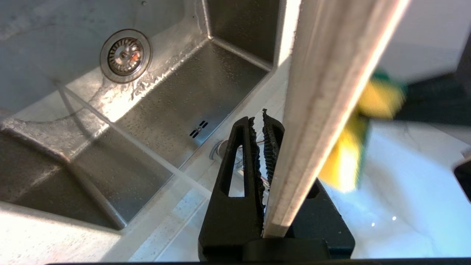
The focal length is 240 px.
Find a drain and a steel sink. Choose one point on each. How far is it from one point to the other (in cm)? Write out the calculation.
Drain: at (126, 55), depth: about 49.5 cm
Steel sink: at (184, 84), depth: about 60.1 cm
Gap in the image plane: about 10.7 cm
Depth gap = 60.1 - 49.5 = 10.6 cm
Total distance = sqrt(gap in the image plane^2 + depth gap^2) = sqrt(10.7^2 + 10.6^2) = 15.1 cm
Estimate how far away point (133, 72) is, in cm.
53.2
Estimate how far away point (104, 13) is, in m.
0.412
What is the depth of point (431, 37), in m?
0.502
